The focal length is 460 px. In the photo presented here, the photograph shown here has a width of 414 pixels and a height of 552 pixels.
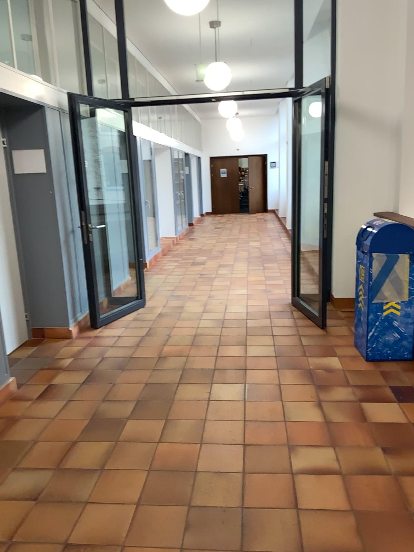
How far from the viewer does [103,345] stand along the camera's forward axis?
13.8 feet

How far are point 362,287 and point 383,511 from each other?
1.84 metres

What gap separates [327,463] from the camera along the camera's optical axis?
2387 mm

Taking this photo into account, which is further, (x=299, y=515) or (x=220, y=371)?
(x=220, y=371)

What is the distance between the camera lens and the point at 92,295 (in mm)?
4777

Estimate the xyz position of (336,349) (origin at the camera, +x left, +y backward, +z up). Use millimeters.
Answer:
(-1104, -3881, -673)

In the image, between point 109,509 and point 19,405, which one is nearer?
point 109,509

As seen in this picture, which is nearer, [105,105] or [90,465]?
[90,465]

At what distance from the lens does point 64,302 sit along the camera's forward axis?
4422mm

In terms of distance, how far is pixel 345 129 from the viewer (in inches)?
192

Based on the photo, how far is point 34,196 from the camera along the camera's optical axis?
4199 millimetres

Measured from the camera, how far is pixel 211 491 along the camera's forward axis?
2.22m

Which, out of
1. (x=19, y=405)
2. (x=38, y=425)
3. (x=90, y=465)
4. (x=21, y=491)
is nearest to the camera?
(x=21, y=491)

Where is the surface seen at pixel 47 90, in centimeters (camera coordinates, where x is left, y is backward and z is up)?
(139, -402, 157)

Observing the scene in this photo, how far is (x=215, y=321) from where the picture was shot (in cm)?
471

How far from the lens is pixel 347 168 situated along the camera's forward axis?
492 cm

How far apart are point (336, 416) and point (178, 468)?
1055 millimetres

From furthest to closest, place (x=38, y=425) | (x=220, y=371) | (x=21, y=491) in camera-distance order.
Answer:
(x=220, y=371) > (x=38, y=425) > (x=21, y=491)

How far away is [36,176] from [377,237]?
9.76 ft

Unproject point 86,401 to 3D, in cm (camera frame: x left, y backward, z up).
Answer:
(82, -315, -90)

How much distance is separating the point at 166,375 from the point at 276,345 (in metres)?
1.06

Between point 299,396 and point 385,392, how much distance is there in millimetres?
589

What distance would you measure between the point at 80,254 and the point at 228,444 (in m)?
2.69
